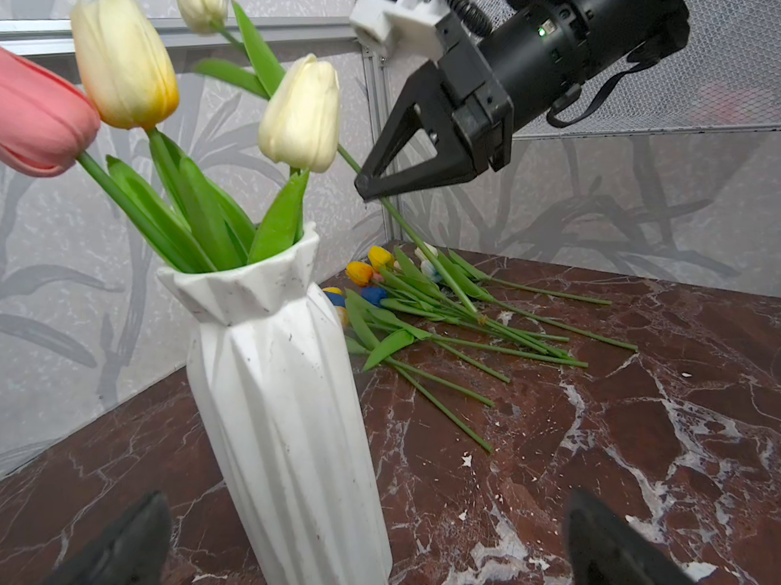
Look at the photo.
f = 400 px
To switch this shot from landscape to portrait, suppose you rotate it a quarter turn to the left, counterclockwise. Would the white faceted vase then sit below or above the pink artificial tulip @ (20, 109)?
Above
If someone behind the camera can't find the cream tulip @ (127, 74), should I say check to the left or right of the white faceted vase?
Left
